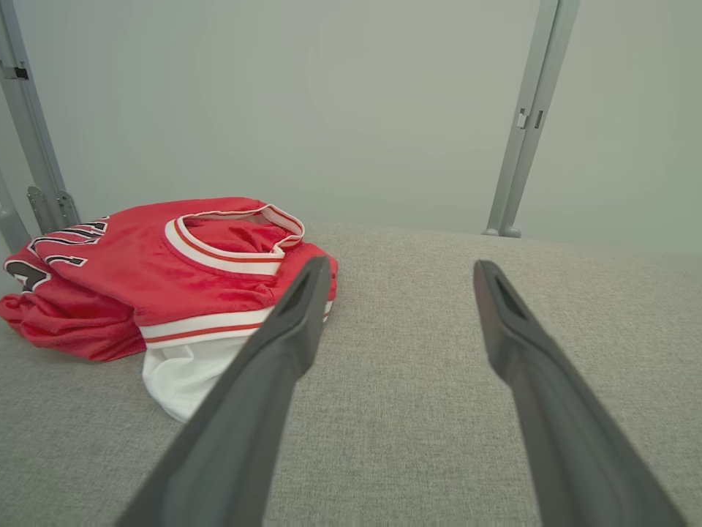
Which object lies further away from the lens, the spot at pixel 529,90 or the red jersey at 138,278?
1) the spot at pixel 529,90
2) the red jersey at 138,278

1

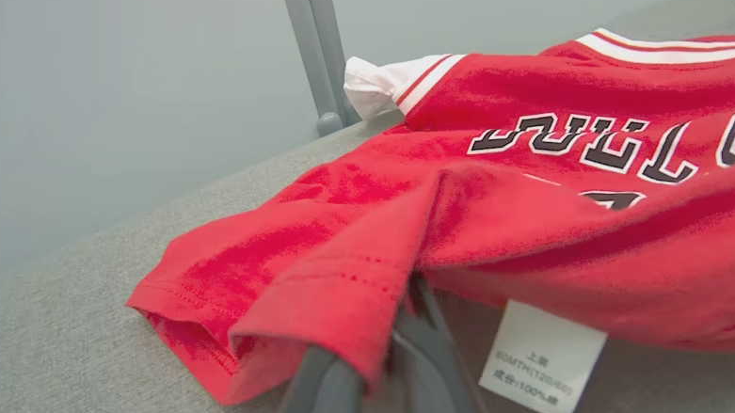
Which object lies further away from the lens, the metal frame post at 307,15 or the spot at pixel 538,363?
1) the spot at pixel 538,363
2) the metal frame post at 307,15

2

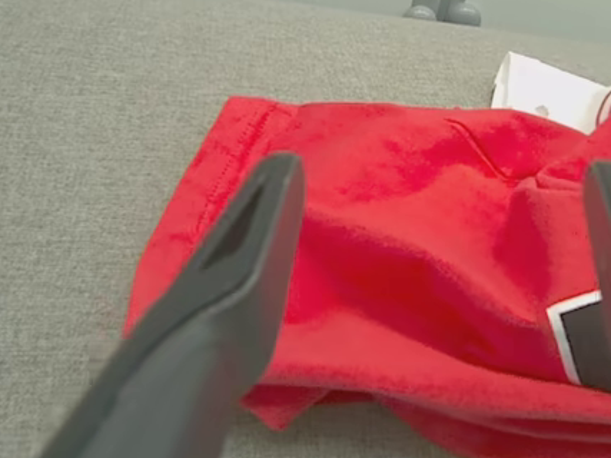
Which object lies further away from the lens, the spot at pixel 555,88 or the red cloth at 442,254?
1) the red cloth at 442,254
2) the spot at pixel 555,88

2

